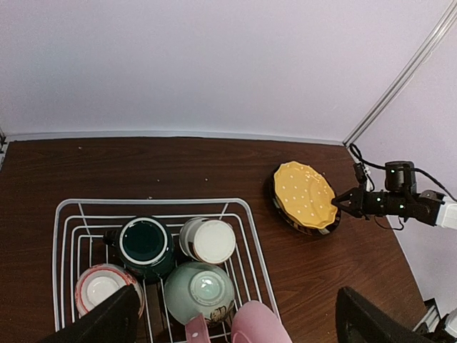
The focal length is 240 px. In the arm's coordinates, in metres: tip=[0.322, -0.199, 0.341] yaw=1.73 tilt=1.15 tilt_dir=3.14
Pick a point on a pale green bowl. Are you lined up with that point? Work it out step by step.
Pale green bowl: at (198, 287)
Spot straight below the gripper: (169, 330)
Gap right in the image ~ 0.030 m
Gap up in the image ~ 0.064 m
Image right, in the arm's axes = (cos(yaw), sin(yaw)) = (cos(1.73), sin(1.73)) = (-0.159, 0.987)
Image up, in the arm's axes = (-sin(yaw), cos(yaw)) = (-0.987, -0.159)
Move = gap right * image right + gap up * image up = 0.030 * (-0.159, 0.987) + 0.064 * (-0.987, -0.159) = (-0.068, 0.019) m
New position = tip + move = (0.322, -0.199) + (-0.068, 0.019) = (0.254, -0.180) m
Distance to move = sqrt((-0.068)**2 + 0.019**2) = 0.071 m
Lined up (within 0.02 m)? 0.071 >= 0.02, so no
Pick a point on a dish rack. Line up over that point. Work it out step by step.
Dish rack: at (83, 248)
Spot straight below the gripper: (169, 330)
Gap right in the image ~ -0.174 m
Gap up in the image ~ 0.113 m
Image right, in the arm's axes = (cos(yaw), sin(yaw)) = (cos(1.73), sin(1.73)) = (-0.159, 0.987)
Image up, in the arm's axes = (-sin(yaw), cos(yaw)) = (-0.987, -0.159)
Move = gap right * image right + gap up * image up = -0.174 * (-0.159, 0.987) + 0.113 * (-0.987, -0.159) = (-0.084, -0.190) m
New position = tip + move = (0.322, -0.199) + (-0.084, -0.190) = (0.238, -0.389) m
Distance to move = sqrt((-0.084)**2 + (-0.190)**2) = 0.208 m
Lined up to begin with (within 0.02 m)? 0.208 >= 0.02, so no
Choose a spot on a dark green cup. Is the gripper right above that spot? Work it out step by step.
Dark green cup: at (143, 244)
Spot straight below the gripper: (169, 330)
Gap right in the image ~ -0.057 m
Gap up in the image ~ 0.106 m
Image right, in the arm's axes = (cos(yaw), sin(yaw)) = (cos(1.73), sin(1.73)) = (-0.159, 0.987)
Image up, in the arm's axes = (-sin(yaw), cos(yaw)) = (-0.987, -0.159)
Move = gap right * image right + gap up * image up = -0.057 * (-0.159, 0.987) + 0.106 * (-0.987, -0.159) = (-0.096, -0.073) m
New position = tip + move = (0.322, -0.199) + (-0.096, -0.073) = (0.226, -0.272) m
Distance to move = sqrt((-0.096)**2 + (-0.073)**2) = 0.121 m
Lined up (within 0.02 m)? 0.121 >= 0.02, so no
